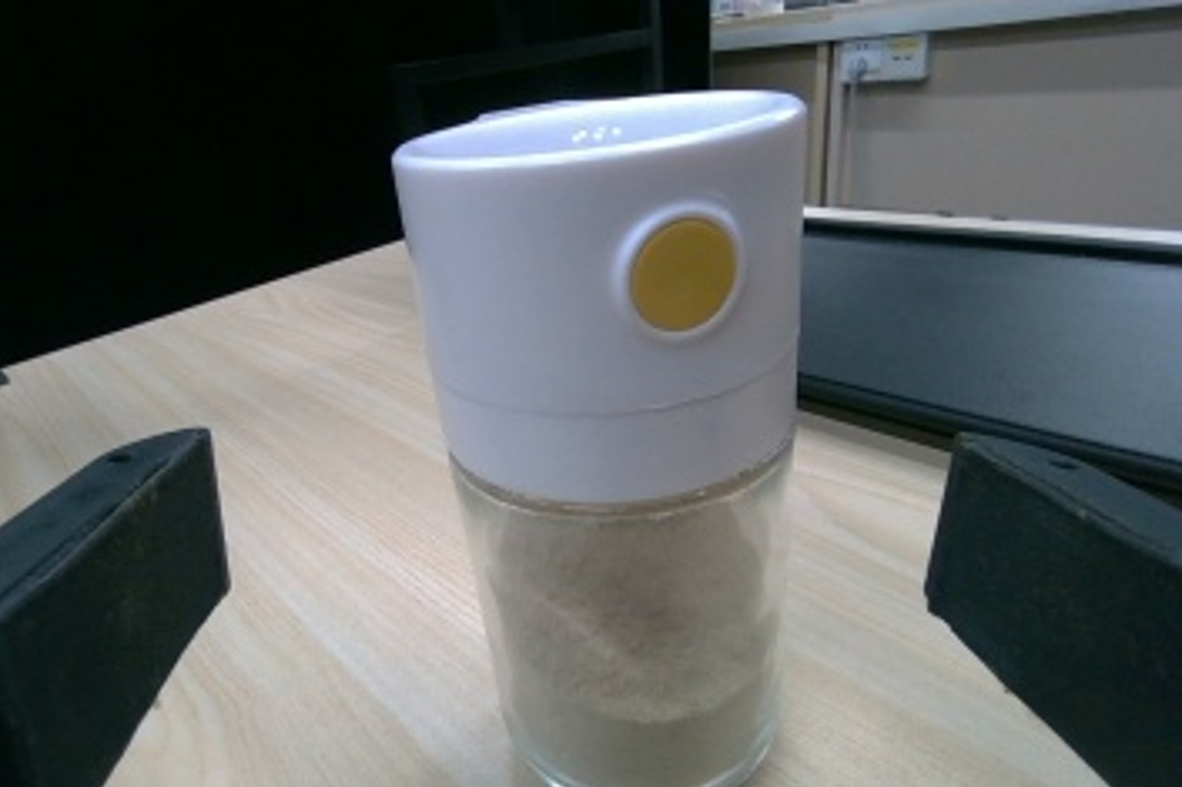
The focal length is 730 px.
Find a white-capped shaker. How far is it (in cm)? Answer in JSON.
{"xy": [607, 453], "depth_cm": 9.5}
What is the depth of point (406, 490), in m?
0.256
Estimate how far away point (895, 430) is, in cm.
24.7
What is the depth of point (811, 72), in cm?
148.7
